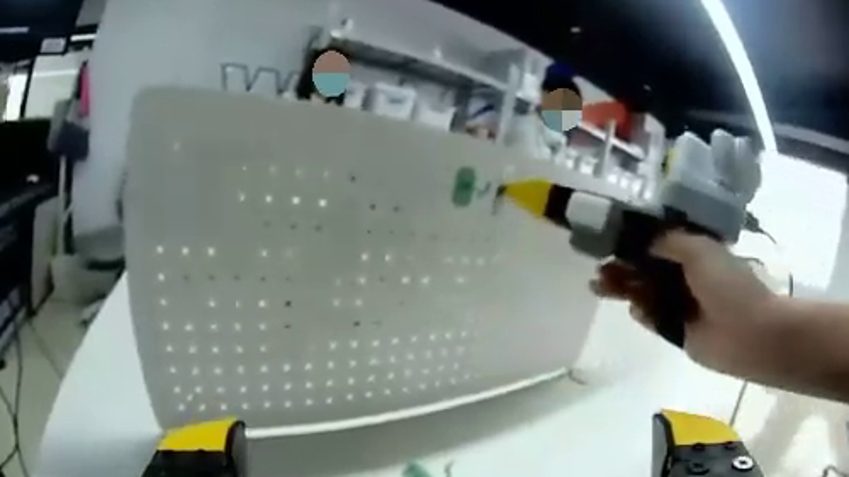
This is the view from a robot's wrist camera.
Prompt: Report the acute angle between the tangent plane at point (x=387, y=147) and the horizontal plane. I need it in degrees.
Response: 90

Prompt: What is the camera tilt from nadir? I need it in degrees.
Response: 78

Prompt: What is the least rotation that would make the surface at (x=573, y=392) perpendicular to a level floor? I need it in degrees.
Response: 90

